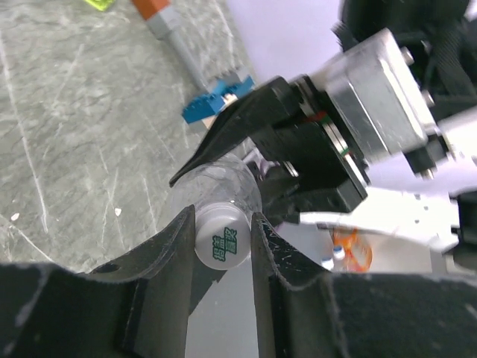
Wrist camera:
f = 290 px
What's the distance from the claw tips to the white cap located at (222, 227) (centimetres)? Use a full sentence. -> The white cap located at (222, 227) lies roughly 3.6 cm from the fingertips.
